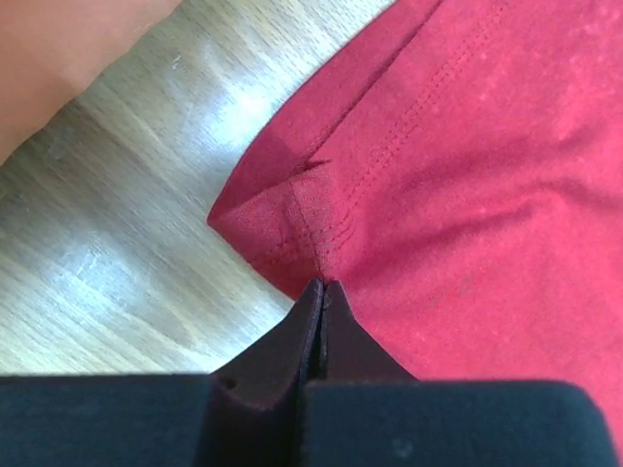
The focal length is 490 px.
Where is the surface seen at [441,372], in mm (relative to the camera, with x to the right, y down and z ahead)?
(58, 62, 215)

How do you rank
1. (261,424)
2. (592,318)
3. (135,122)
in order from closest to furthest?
(261,424)
(135,122)
(592,318)

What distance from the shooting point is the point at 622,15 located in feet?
0.690

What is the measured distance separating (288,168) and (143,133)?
0.176ft

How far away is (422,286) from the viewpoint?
8.04 inches

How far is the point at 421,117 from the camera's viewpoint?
0.647ft

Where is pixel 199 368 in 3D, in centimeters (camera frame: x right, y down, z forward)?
(-4.4, 5.3, 19.5)

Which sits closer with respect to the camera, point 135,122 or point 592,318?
point 135,122

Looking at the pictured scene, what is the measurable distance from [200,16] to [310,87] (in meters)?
0.047

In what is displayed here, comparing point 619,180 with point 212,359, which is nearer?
point 212,359

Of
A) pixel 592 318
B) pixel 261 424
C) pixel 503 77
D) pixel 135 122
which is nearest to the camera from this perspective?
pixel 261 424

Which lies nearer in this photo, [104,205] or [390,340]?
[104,205]

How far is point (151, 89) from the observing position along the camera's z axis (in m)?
0.180

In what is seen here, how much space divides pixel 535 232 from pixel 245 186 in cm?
12.7

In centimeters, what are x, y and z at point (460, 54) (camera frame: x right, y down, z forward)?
(6.1, -7.4, 19.8)

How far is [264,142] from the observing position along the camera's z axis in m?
0.188

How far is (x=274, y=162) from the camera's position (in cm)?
19.0

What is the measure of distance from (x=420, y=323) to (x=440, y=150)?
7.4 centimetres

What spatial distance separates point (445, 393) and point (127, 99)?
17.4 cm

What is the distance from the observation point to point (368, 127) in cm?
19.4

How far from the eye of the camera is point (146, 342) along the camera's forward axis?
191mm

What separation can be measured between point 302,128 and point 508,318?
124 mm

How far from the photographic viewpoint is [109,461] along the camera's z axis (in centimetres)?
3.1
